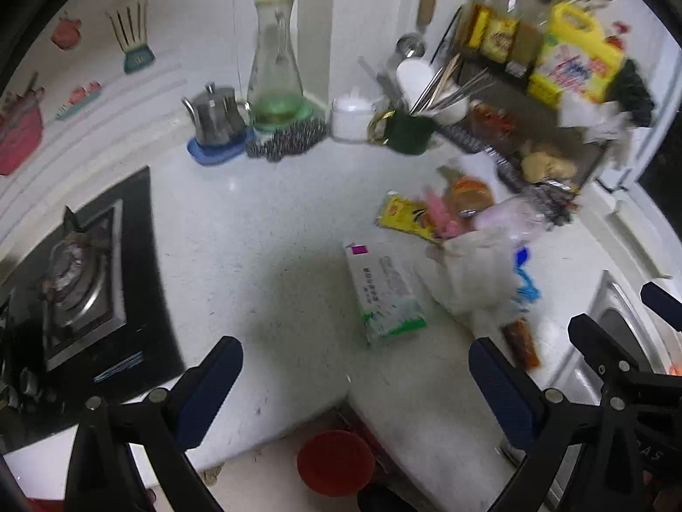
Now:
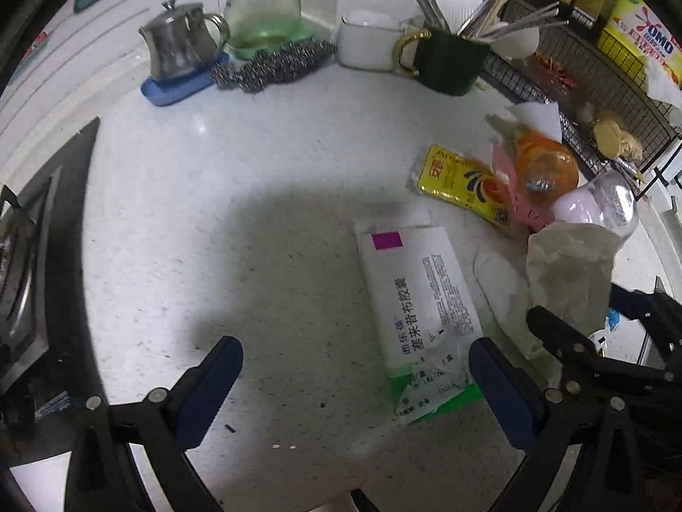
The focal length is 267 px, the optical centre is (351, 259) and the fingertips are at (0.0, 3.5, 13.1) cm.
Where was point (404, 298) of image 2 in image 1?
[368, 277]
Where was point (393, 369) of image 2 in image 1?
[363, 313]
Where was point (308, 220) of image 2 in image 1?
[314, 243]
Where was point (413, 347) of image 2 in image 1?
[373, 300]
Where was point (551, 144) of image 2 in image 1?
[472, 184]
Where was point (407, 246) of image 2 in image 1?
[371, 252]
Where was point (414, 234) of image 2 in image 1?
[376, 246]
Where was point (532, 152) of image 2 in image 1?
[456, 191]
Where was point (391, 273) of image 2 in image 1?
[362, 266]
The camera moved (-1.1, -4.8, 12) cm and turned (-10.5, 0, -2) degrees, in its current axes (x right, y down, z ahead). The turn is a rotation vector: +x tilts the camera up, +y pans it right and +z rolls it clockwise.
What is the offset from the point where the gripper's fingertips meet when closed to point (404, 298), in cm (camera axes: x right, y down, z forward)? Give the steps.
In image 1: (368, 277)
Lens distortion: small
Corrected for the turn = (368, 277) rotated by (10.5, 0, 2) degrees = (368, 229)
Parallax in y = 229 - 298 = -69 px
Pixels from centre = 229 - 259 = -30 px
Depth = (focal length * move down - pixels from centre * move ahead) / parallax = (267 * (-4.8) - (-30) * 12) / (-69) = (-1281.6 - (-360)) / (-69) = -921.6 / (-69) = 13.4 cm
Right of the camera = (x - centre x) * depth / focal length = (404 - 351) * 13.4 / 267 = 2.7 cm
Down from the camera = (y - centre y) * depth / focal length = (298 - 259) * 13.4 / 267 = 2.0 cm
Offset = (right, down, depth) - fingertips = (2.7, 2.0, 13.4) - (0.0, 3.5, 13.1) = (2.7, -1.5, 0.3) cm
Would closing now pinch that exact spot? maybe
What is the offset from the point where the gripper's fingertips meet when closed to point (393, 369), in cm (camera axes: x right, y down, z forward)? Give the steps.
In image 1: (363, 313)
Lens distortion: small
Corrected for the turn = (363, 313) rotated by (10.5, 0, 2) degrees = (362, 264)
Parallax in y = 264 - 369 = -105 px
Pixels from centre = 264 - 259 = 5 px
Depth = (focal length * move down - pixels from centre * move ahead) / parallax = (267 * (-4.8) - 5 * 12) / (-105) = (-1281.6 - 60) / (-105) = -1341.6 / (-105) = 12.8 cm
Right of the camera ≈ 2.1 cm
Down from the camera ≈ 5.7 cm
Offset = (right, down, depth) - fingertips = (2.1, 5.7, 12.8) - (0.0, 3.5, 13.1) = (2.1, 2.2, -0.3) cm
Would closing now pinch that exact spot? no
